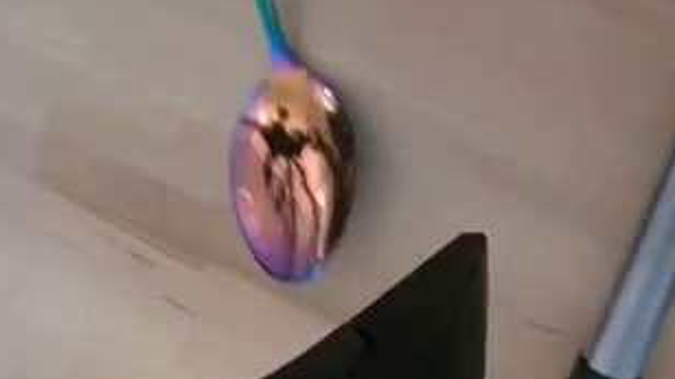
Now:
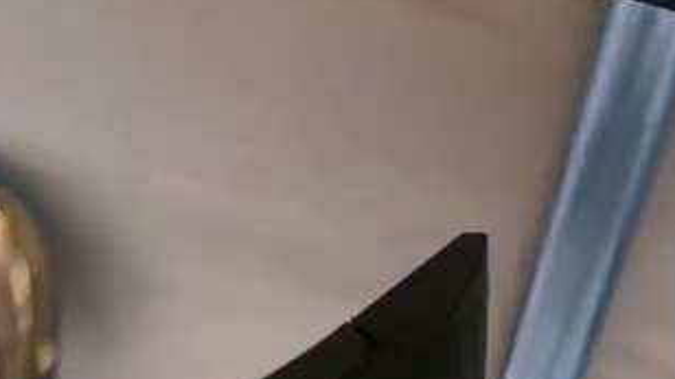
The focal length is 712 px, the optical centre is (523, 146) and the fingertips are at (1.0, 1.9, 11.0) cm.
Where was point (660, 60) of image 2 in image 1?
out of view
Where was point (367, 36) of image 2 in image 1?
[568, 28]
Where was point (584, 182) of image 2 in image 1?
out of view
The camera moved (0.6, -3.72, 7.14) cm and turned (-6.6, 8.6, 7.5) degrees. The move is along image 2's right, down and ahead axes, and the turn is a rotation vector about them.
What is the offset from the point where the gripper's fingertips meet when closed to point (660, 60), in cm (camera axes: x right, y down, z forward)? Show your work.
Match in image 1: out of view, so can't triangulate
Depth ≈ 12.2 cm
Right of the camera = (x - centre x) * depth / focal length = (660 - 523) * 12.2 / 712 = 2.3 cm
Down from the camera = (y - centre y) * depth / focal length = (60 - 146) * 12.2 / 712 = -1.5 cm
From the fingertips = (right, down, depth) - fingertips = (2.3, -1.5, 12.2) - (1.0, 1.9, 11.0) = (1.3, -3.4, 1.2) cm
Would the fingertips close on that exact spot? no
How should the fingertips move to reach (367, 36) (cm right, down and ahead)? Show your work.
Match in image 1: (568, 28)
Lens distortion: small
With the camera's turn undone = (568, 28) rotated by (6.6, -8.6, -7.5) degrees = (439, -57)
Shift in y = -57 - 36 = -93 px
Pixels from centre = -57 - 146 = -203 px
Depth = (focal length * move down - pixels from centre * move ahead) / shift = (712 * (-3.72) - (-203) * 7.14) / (-93) = (-2648.64 - (-1449.42)) / (-93) = -1199.22 / (-93) = 12.9 cm
Right of the camera = (x - centre x) * depth / focal length = (367 - 523) * 12.9 / 712 = -2.8 cm
Down from the camera = (y - centre y) * depth / focal length = (36 - 146) * 12.9 / 712 = -2.0 cm
From the fingertips = (right, down, depth) - fingertips = (-2.8, -2.0, 12.9) - (1.0, 1.9, 11.0) = (-3.8, -3.9, 1.9) cm
Would the fingertips close on that exact spot? no
